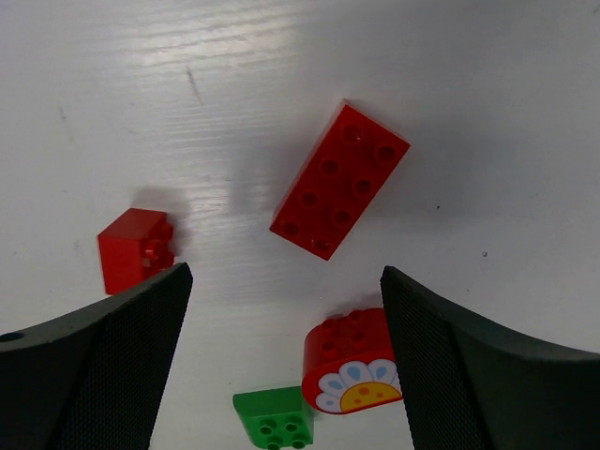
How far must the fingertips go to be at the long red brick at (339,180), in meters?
About 0.043 meters straight-line.
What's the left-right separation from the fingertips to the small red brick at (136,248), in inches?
From here, 2.5 inches left.
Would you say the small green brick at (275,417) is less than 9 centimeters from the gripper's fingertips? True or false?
False.
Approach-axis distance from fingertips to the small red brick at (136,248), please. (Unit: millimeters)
Roughly 12 millimeters.
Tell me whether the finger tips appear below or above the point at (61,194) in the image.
In the image, the finger tips are below the point at (61,194).
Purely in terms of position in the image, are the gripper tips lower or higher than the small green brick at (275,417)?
The gripper tips are higher in the image.
